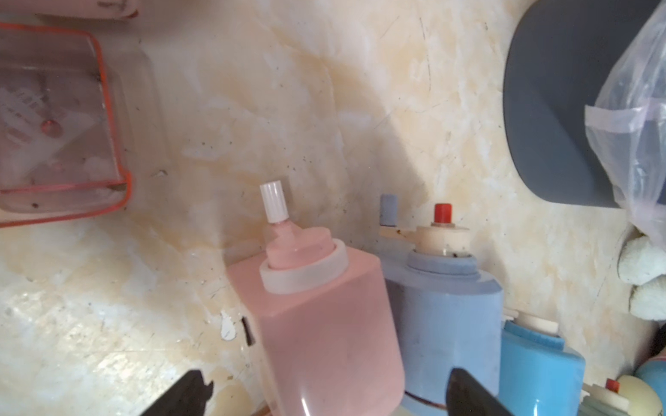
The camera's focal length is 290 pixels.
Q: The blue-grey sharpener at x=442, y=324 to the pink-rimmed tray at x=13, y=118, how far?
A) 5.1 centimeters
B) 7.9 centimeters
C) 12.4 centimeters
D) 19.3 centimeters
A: D) 19.3 centimeters
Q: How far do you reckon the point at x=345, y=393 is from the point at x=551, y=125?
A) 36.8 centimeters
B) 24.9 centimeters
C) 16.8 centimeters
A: B) 24.9 centimeters
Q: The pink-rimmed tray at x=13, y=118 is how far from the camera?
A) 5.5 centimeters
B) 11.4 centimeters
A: B) 11.4 centimeters
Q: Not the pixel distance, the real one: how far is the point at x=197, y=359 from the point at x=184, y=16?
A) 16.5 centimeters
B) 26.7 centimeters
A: A) 16.5 centimeters
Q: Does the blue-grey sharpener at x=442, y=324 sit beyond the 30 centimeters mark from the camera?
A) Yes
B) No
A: B) No
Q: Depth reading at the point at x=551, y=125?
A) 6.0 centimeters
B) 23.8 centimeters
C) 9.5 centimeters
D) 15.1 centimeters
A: B) 23.8 centimeters
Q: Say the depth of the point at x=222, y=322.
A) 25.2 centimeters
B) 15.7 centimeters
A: B) 15.7 centimeters
